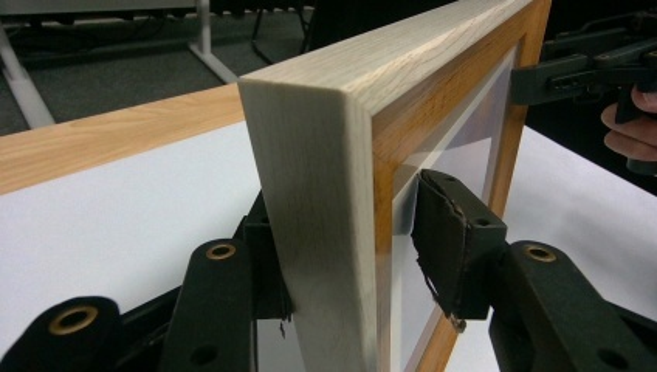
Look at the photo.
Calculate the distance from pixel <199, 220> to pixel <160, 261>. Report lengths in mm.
41 mm

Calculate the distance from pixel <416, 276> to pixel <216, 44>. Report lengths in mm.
2023 mm

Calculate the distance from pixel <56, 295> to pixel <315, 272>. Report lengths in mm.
205 mm

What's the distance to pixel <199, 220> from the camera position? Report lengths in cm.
25.7 cm

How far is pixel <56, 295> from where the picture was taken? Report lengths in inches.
7.8 in

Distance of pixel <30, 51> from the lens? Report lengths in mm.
1430 mm

